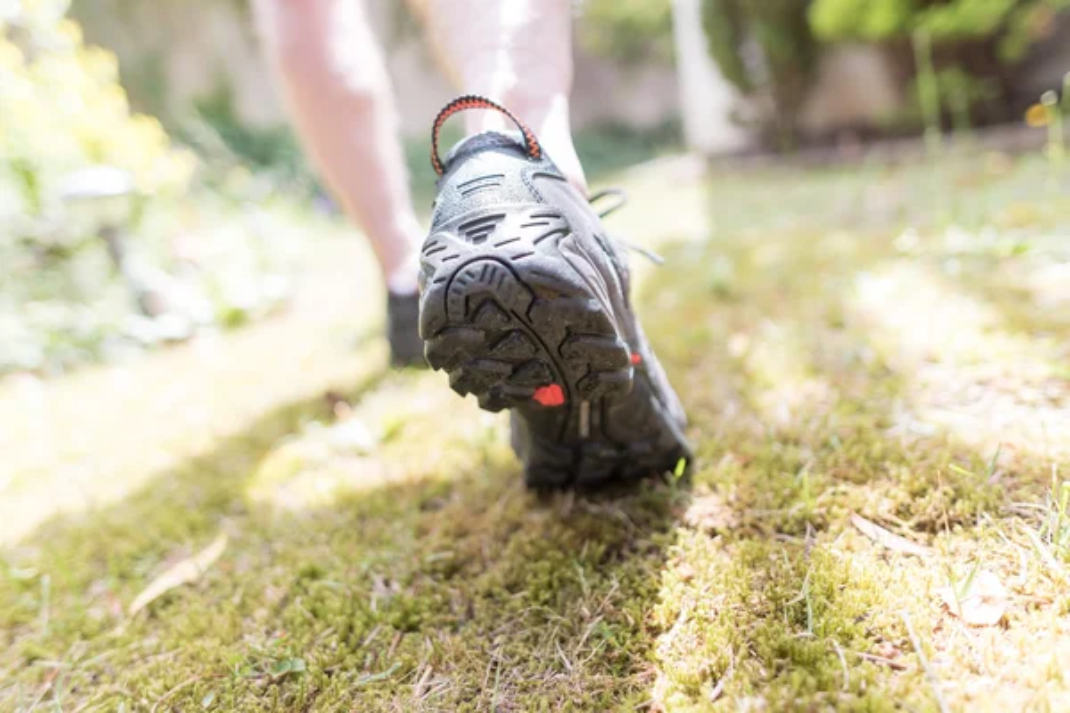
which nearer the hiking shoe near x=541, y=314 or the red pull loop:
hiking shoe
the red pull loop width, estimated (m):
0.039
